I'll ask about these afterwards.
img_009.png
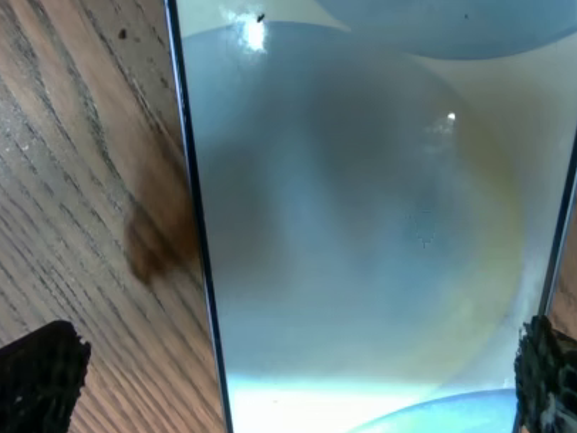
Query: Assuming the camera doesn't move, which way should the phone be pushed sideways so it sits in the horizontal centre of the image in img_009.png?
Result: Left
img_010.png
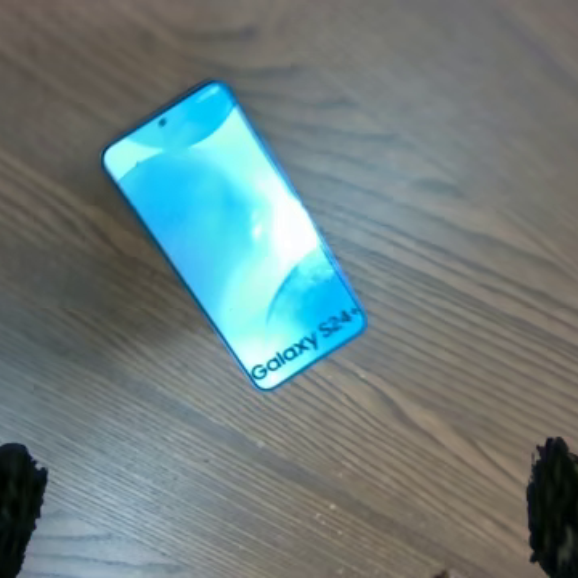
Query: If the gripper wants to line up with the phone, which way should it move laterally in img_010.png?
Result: Left
